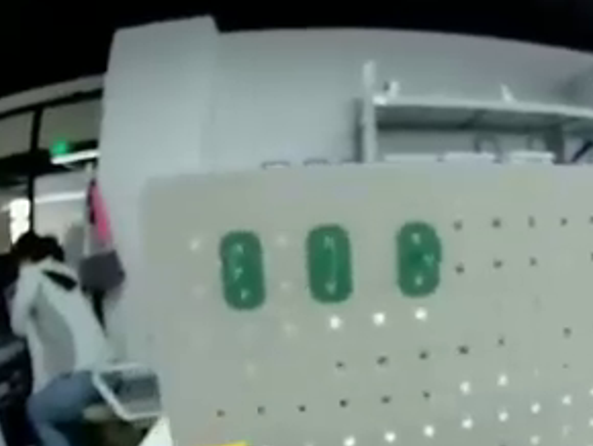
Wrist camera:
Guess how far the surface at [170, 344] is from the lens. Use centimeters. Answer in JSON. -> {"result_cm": 25.0}
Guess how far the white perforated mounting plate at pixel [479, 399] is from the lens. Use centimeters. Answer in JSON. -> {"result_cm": 24.3}
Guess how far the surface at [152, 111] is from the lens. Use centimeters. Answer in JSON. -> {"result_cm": 266.1}
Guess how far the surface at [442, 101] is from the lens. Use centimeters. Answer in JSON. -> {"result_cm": 214.7}
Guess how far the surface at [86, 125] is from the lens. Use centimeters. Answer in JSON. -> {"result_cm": 335.7}
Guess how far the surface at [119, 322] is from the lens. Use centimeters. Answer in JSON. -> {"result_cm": 255.9}
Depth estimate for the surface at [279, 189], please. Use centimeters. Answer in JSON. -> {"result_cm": 25.1}
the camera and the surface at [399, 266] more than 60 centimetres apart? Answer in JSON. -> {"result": false}
